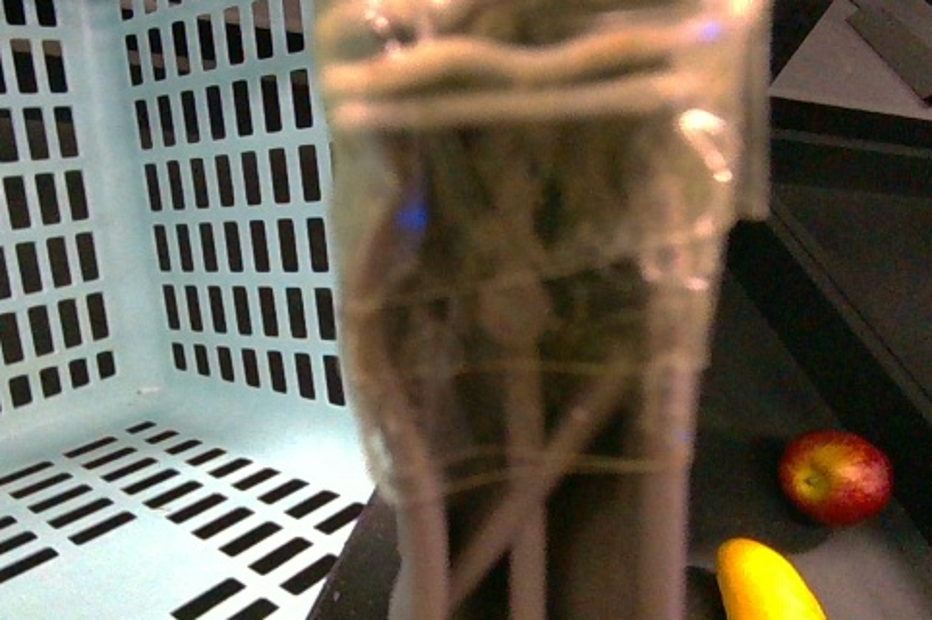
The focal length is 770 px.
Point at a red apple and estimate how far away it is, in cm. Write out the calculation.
Position in the image: (832, 474)
Edge pixels: (780, 478), (892, 478)
Apparent span = 892 − 780 = 112 px
Actual span ≈ 9.2 cm
Depth = focal length × actual span / apparent span = 770 × 9.2 / 112 = 63.2 cm
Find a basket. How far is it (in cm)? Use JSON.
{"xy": [55, 483], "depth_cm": 31.0}
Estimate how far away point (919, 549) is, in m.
0.66
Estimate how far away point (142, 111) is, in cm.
35.3
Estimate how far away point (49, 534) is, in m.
0.28
